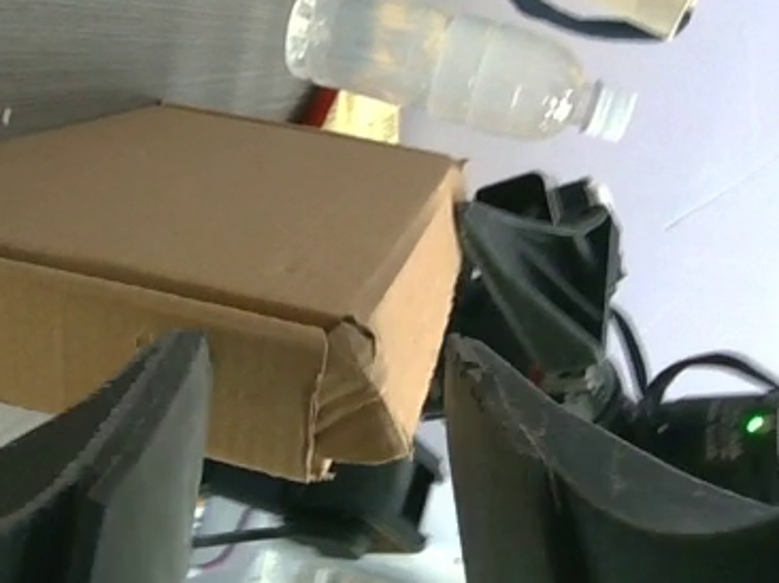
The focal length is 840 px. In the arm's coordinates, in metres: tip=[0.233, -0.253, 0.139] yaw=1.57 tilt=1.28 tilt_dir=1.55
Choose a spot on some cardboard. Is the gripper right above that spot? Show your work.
Cardboard: at (3, 273)
Going straight down, the gripper lands at: (275, 336)
Error right in the picture ≈ 0.001 m
Error up in the picture ≈ -0.004 m
Picture right, in the arm's axes = (cos(yaw), sin(yaw)) = (cos(1.57), sin(1.57)) = (0.001, 1.000)
Picture up, in the arm's axes = (-sin(yaw), cos(yaw)) = (-1.000, 0.001)
Move = error right × picture right + error up × picture up = 0.001 × (0.001, 1.000) + (-0.004) × (-1.000, 0.001) = (0.004, 0.001) m
Goal = tip + move = (0.233, -0.253) + (0.004, 0.001) = (0.237, -0.252) m
Length of the move = √(0.004² + 0.001²) = 0.004 m
Lined up (within 0.02 m)? 0.004 < 0.02, so yes
